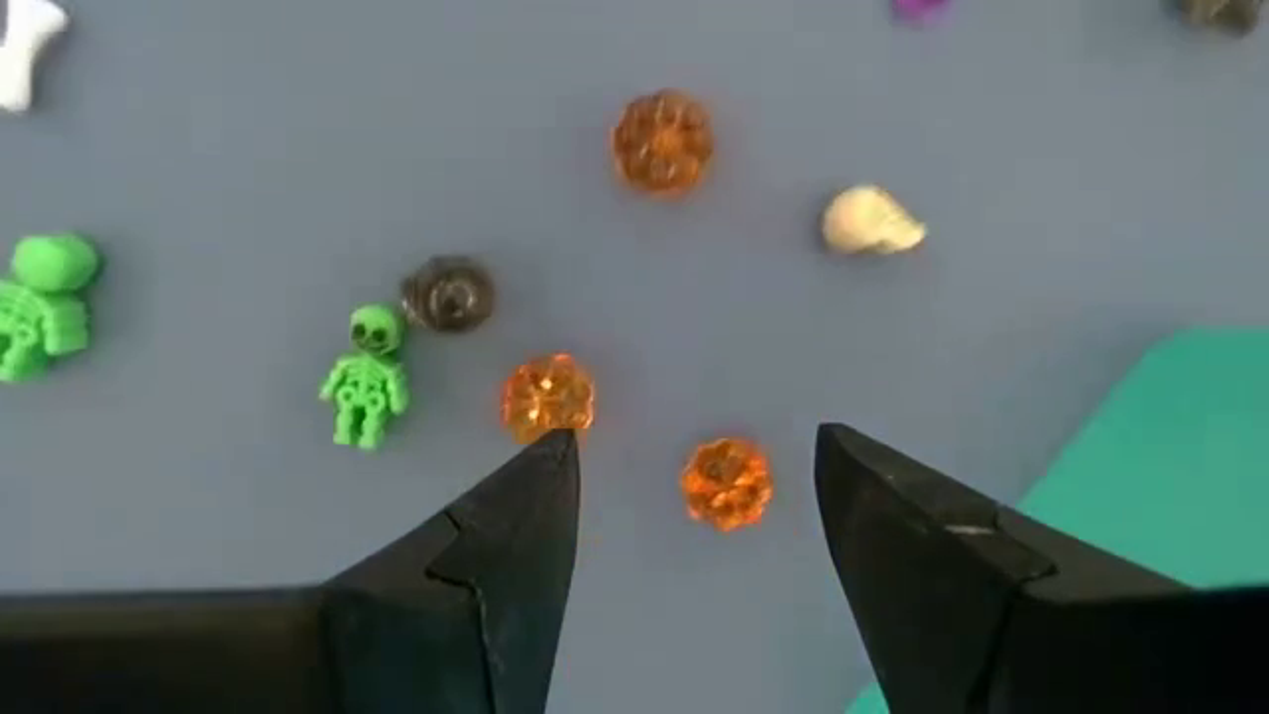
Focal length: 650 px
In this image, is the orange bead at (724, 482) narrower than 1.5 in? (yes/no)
Yes
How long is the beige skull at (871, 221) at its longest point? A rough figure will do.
1 in
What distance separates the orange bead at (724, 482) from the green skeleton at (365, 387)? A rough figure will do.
4 in
